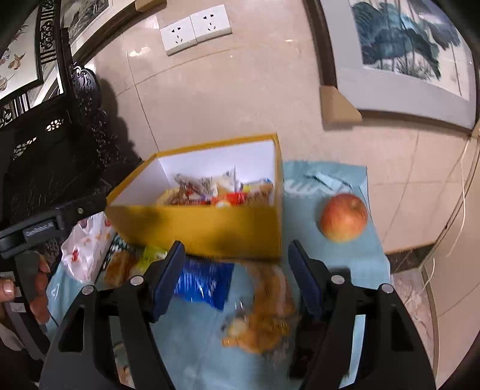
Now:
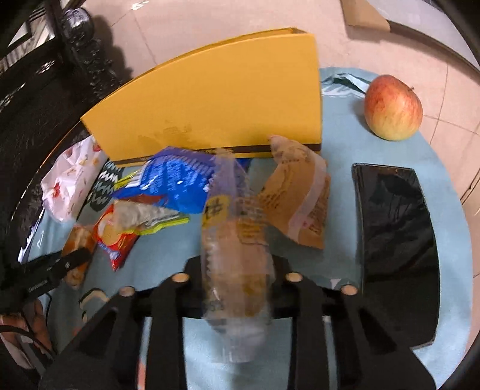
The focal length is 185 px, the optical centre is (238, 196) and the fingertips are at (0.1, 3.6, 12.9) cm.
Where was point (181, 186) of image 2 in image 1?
[193, 290]
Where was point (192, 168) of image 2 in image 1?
[199, 280]
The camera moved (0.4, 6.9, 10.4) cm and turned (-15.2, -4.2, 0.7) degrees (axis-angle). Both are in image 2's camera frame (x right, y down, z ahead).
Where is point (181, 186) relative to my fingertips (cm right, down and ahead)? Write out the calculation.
Same point in image 1: (193, 290)
Lens distortion: too large to triangulate
Depth by eye ≈ 14.0 cm
Right of the camera = (x - centre x) · depth / focal length = (181 - 238) · 14.0 / 185 = -4.3 cm
Down from the camera = (y - centre y) · depth / focal length = (186 - 196) · 14.0 / 185 = -0.8 cm
From the fingertips = (right, down, depth) - fingertips = (-4.3, -0.8, 14.0) - (0.1, 3.6, 12.9) = (-4.4, -4.4, 1.1) cm
If I closed now, would that point be between the fingertips? no
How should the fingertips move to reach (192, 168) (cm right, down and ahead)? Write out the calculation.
Same point in image 1: (199, 280)
Lens distortion: too large to triangulate
Depth by eye ≈ 13.9 cm
Right of the camera = (x - centre x) · depth / focal length = (192 - 238) · 13.9 / 185 = -3.5 cm
Down from the camera = (y - centre y) · depth / focal length = (168 - 196) · 13.9 / 185 = -2.1 cm
From the fingertips = (right, down, depth) - fingertips = (-3.5, -2.1, 13.9) - (0.1, 3.6, 12.9) = (-3.6, -5.7, 1.0) cm
If I closed now, would that point be between the fingertips? no
